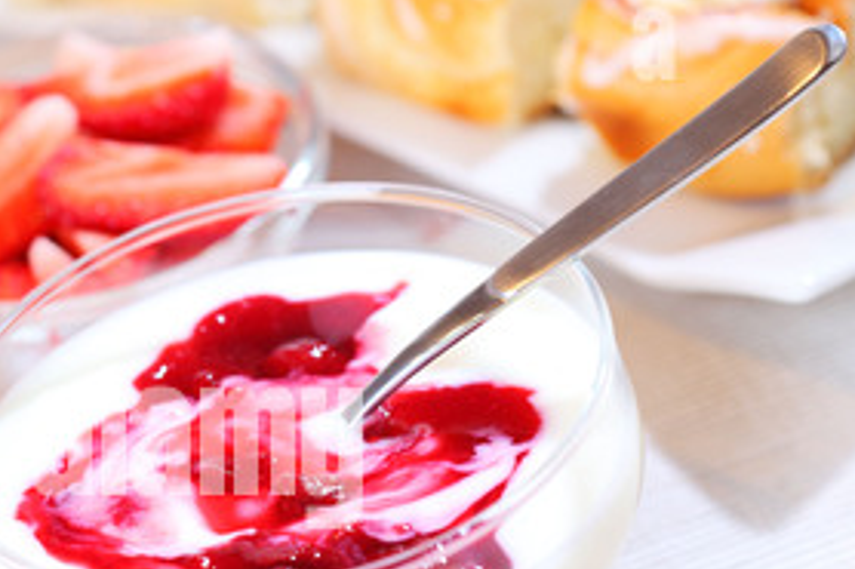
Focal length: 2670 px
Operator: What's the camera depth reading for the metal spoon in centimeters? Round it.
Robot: Roughly 41 centimetres.
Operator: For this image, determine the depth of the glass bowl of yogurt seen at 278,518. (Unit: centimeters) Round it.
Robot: Roughly 40 centimetres.
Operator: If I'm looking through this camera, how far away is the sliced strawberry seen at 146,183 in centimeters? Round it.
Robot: Roughly 52 centimetres.
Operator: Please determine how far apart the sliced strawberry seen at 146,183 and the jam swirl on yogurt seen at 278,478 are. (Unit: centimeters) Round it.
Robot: Roughly 13 centimetres.
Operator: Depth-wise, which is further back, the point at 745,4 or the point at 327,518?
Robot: The point at 745,4.
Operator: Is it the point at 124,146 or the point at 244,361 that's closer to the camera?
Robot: The point at 244,361.
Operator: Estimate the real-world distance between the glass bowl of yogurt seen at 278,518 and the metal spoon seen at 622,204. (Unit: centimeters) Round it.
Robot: Roughly 7 centimetres.
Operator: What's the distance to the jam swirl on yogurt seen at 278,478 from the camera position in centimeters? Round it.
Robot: Roughly 40 centimetres.
